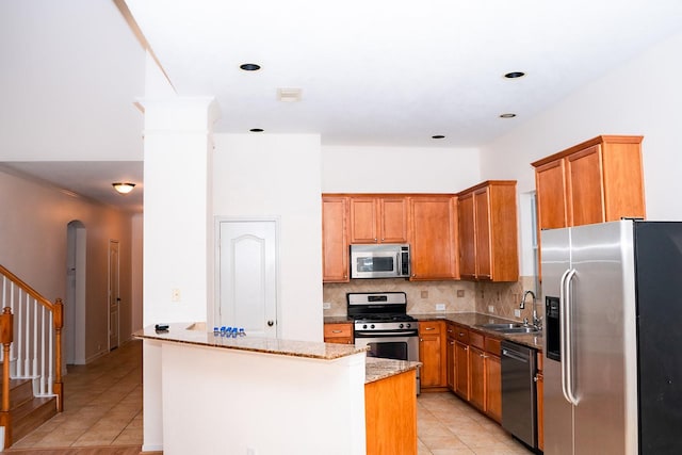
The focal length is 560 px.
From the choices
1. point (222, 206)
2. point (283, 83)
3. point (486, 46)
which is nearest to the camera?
point (486, 46)

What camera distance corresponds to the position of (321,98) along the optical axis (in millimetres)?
4852

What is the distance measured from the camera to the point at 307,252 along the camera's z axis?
20.4ft

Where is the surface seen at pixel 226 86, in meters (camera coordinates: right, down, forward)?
(-0.91, -1.12, 4.47)

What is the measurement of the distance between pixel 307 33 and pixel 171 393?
2592 mm

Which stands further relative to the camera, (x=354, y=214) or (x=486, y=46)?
(x=354, y=214)

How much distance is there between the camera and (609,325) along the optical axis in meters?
3.20

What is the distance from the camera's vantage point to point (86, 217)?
9.45 m

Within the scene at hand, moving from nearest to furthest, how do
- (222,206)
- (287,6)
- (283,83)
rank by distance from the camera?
(287,6), (283,83), (222,206)

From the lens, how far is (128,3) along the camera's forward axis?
3.09 metres

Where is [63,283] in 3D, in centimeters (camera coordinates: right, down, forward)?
(-415, 84, 841)

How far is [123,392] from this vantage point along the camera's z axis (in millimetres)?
7012

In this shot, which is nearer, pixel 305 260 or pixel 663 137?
pixel 663 137

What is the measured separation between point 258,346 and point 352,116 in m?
2.98

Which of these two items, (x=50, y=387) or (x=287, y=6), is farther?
(x=50, y=387)

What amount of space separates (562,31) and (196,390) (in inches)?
129

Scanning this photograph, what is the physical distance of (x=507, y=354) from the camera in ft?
15.8

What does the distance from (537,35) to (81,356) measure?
8.53 m

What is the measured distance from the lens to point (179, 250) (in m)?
4.57

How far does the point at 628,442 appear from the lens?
3.02 m

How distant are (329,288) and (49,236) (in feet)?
13.5

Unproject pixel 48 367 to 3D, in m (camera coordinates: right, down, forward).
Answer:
(-3.43, 1.64, 6.60)

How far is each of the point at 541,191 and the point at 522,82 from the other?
885mm
